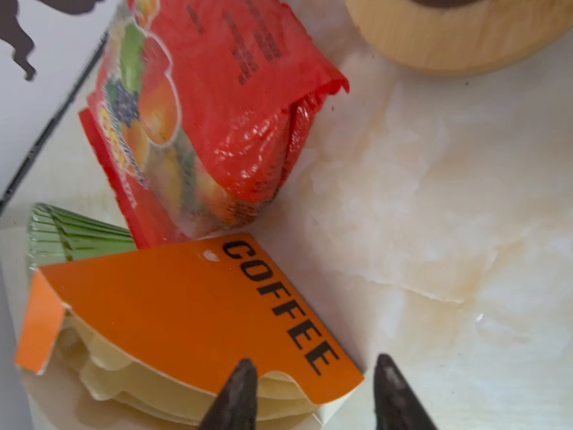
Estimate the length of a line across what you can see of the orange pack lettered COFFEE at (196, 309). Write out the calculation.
Physical size ≈ 13.5 cm
Endpoints: (30, 291), (323, 324)
Size in the image = √((323 - 30)² + (324 - 291)²) = 295 px
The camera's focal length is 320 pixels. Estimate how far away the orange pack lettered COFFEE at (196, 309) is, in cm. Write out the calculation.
Distance = focal length · physical size / size in the image = 320 · 13.5 / 295 = 14.6 cm
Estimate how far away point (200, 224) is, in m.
0.183
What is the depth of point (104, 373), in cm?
13.6
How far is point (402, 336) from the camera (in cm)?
16.1
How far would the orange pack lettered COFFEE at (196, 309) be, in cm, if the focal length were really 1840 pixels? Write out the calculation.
Distance = focal length · physical size / size in the image = 1840 · 13.5 / 295 = 84.2 cm
